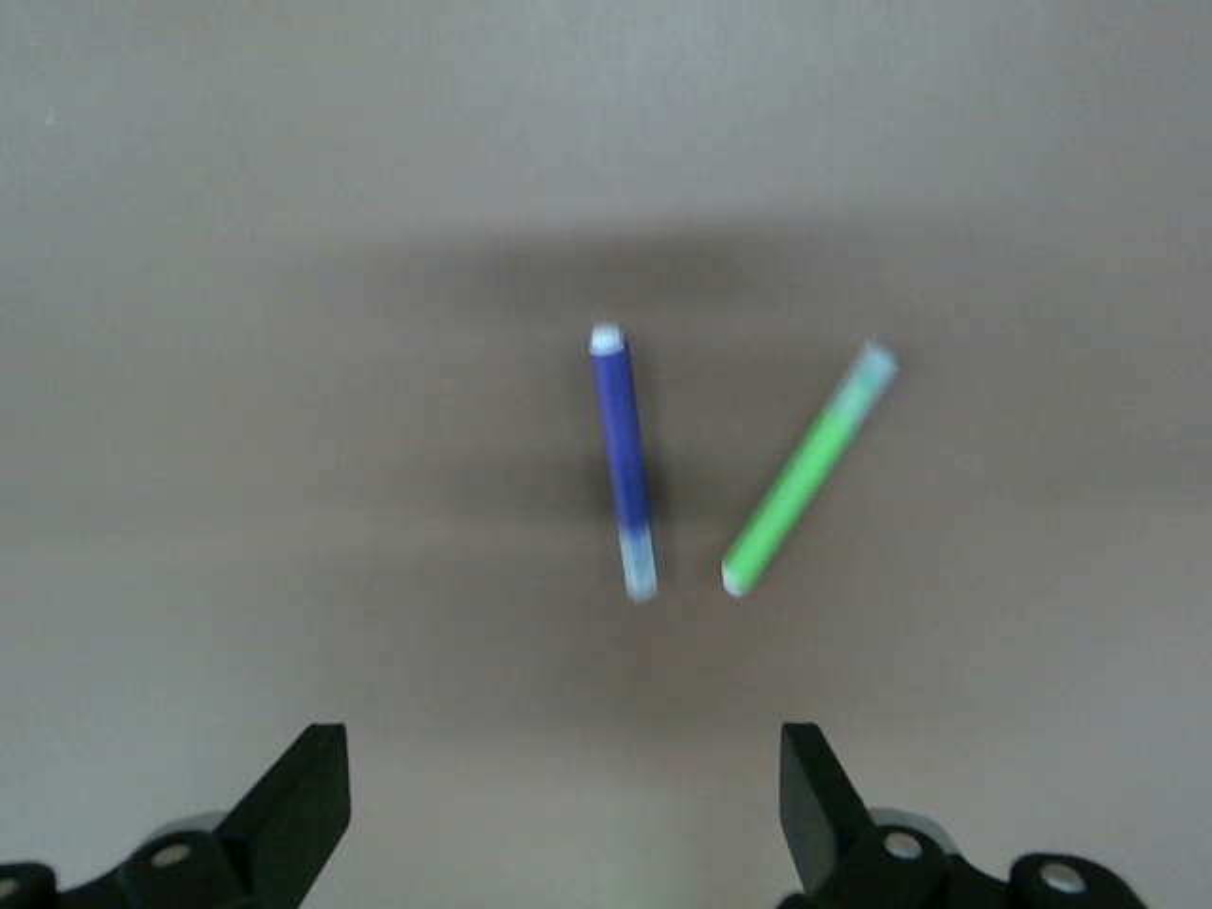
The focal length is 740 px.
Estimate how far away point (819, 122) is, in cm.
27.4
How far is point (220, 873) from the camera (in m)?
0.10
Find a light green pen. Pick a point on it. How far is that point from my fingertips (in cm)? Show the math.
Where the fingertips would meet: at (565, 740), depth ≈ 16.4 cm
Light green pen: at (873, 368), depth ≈ 31.4 cm
Ahead = object depth - fingertip depth = 31.4 - 16.4 = 15.0 cm
Right of the fingertips ≈ 12.2 cm
Down from the fingertips ≈ -10.3 cm
Total distance = √(ahead² + right² + down²) = √(15.0² + 12.2² + (-10.3)²) = 21.9 cm
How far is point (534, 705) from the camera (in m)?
0.41
